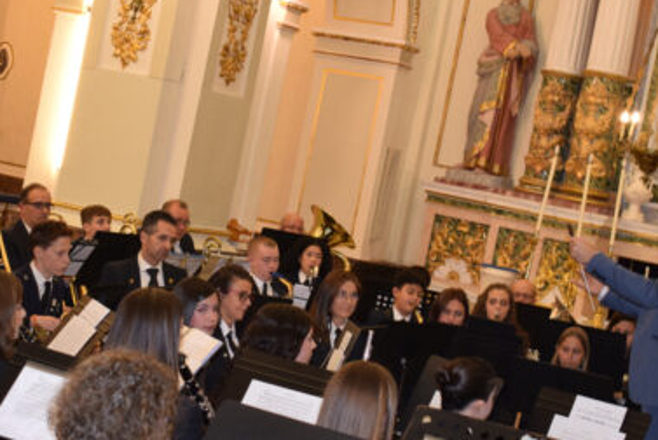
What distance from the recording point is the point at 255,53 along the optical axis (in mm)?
11990

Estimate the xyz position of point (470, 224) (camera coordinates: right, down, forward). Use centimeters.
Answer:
(140, 4, 1392)

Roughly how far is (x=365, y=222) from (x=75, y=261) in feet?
20.4

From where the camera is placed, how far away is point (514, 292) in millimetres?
10750

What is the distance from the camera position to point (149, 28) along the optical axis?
36.5ft

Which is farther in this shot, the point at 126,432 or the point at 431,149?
the point at 431,149

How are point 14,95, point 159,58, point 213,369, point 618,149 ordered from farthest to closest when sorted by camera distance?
1. point 14,95
2. point 618,149
3. point 159,58
4. point 213,369

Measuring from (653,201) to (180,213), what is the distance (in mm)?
5532

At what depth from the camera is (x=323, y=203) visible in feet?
48.1

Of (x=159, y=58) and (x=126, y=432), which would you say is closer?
(x=126, y=432)

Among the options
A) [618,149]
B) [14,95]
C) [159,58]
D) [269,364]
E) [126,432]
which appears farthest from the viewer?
[14,95]

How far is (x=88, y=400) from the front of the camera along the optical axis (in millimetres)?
3485

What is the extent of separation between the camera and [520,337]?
855 centimetres

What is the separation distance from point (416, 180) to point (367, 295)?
15.6 feet

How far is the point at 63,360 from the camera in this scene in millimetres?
4371

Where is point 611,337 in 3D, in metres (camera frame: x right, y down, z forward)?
(1.78, 0.74, 8.93)

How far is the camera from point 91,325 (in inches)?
230

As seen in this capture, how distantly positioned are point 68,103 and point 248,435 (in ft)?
27.0

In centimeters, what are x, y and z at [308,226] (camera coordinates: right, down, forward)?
(-24, 7, 1563)

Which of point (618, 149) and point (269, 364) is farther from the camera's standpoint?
point (618, 149)

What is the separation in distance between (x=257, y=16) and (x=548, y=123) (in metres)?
3.44

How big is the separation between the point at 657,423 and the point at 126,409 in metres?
3.09

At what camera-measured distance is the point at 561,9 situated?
13810mm
